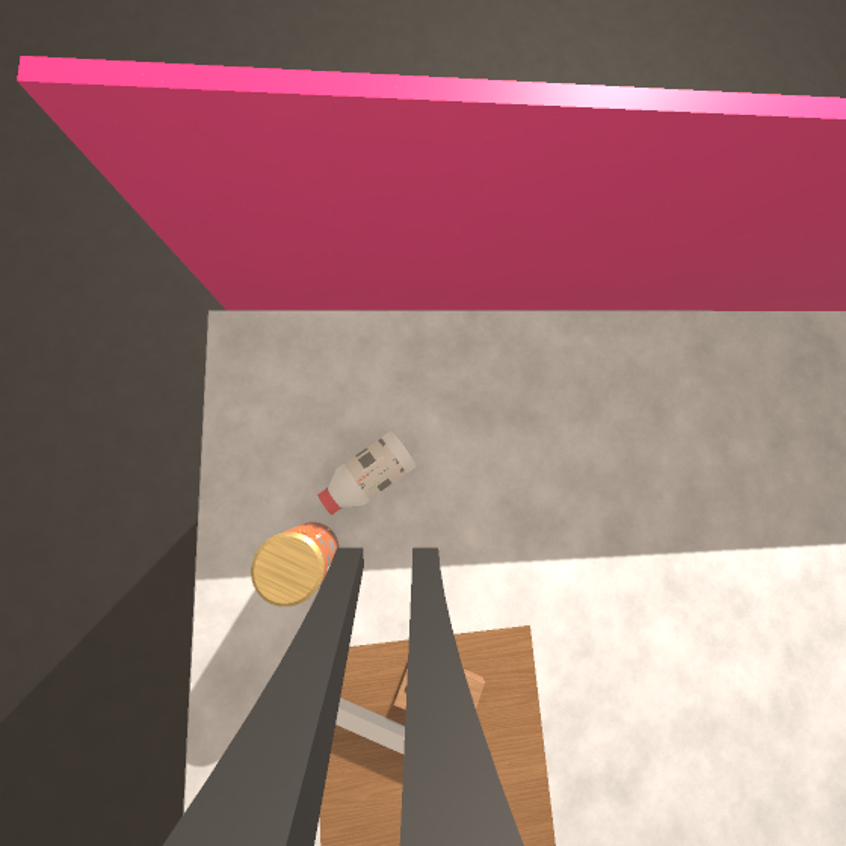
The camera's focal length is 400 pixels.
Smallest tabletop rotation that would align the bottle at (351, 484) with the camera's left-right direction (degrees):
36
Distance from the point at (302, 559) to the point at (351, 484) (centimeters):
10.4
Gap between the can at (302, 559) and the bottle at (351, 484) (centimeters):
1.7
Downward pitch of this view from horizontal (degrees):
80
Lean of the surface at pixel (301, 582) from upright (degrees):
90
